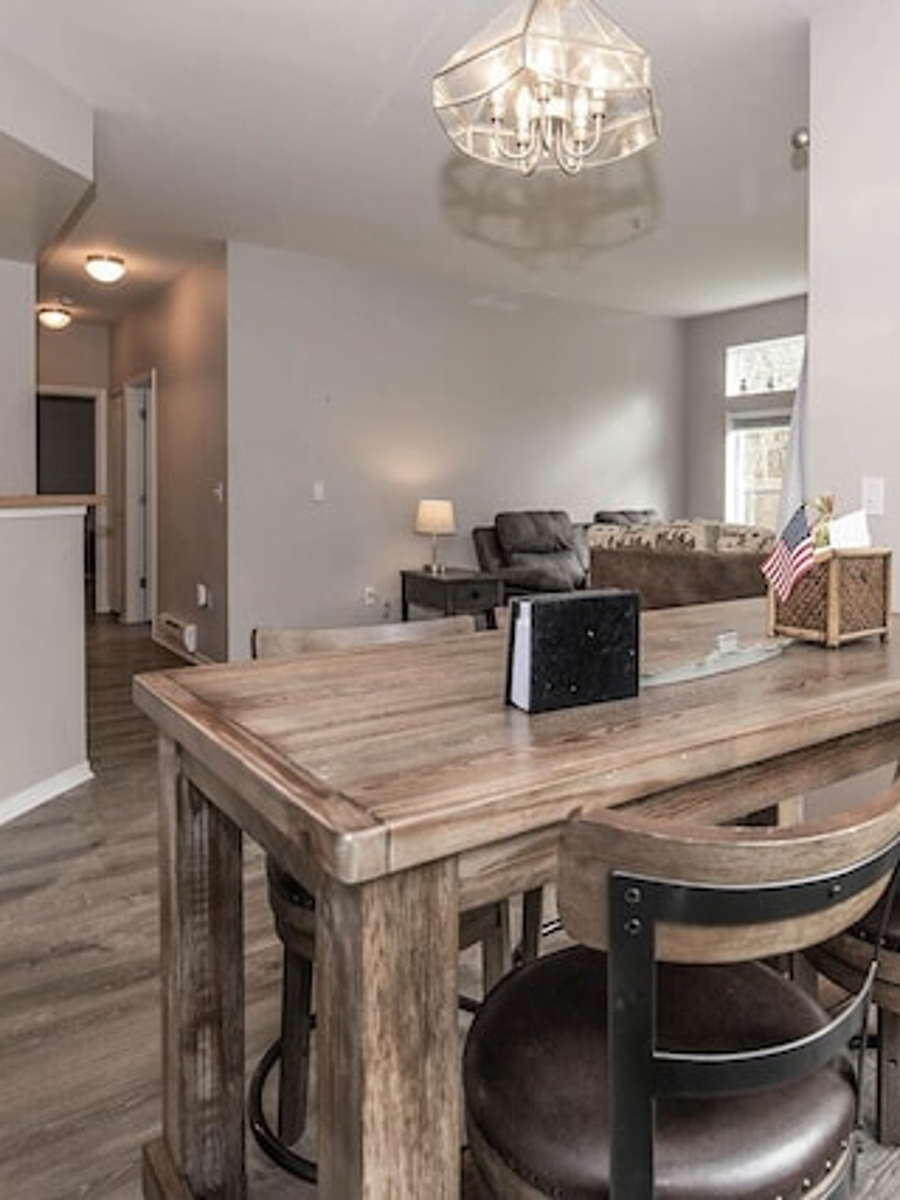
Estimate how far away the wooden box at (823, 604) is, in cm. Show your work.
Edge pixels: (767, 598), (892, 598)
Real size ≈ 23.1 cm
Size in the image = 892 - 767 = 125 px
Focal length ≈ 940 px
Distance = focal length · real size / size in the image = 940 · 23.1 / 125 = 173.7 cm
